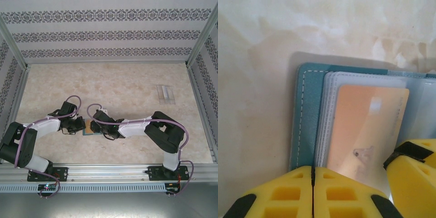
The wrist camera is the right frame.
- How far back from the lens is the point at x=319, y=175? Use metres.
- Around 0.079m.
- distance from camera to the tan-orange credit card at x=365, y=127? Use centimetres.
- Close to 10.2cm.
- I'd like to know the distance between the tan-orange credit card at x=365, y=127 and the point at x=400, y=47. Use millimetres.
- About 57mm.
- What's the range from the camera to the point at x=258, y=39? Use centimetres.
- The camera is 6.8cm from the point at x=258, y=39.
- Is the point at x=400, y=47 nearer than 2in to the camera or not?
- No
